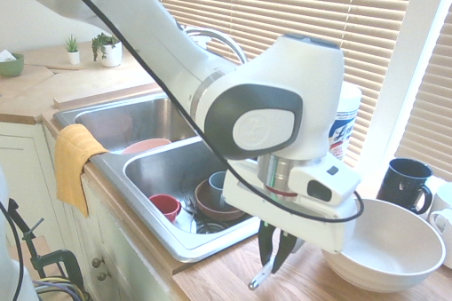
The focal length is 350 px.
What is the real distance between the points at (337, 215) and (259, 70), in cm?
19.6
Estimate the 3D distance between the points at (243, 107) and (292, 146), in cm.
9.9
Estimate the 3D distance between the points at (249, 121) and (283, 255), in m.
0.254
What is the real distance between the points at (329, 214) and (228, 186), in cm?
16.1
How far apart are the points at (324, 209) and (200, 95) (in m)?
0.208
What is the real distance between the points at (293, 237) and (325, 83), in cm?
22.2
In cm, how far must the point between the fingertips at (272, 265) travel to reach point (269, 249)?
3.3
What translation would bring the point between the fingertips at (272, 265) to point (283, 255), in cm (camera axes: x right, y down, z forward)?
0.8, -2.2, -4.2
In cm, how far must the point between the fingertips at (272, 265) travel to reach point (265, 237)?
5.9
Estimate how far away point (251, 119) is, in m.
0.355
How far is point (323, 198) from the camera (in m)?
0.419
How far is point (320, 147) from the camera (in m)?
0.419
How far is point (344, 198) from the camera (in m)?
0.412
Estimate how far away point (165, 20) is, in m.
0.393
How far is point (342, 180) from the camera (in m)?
0.420
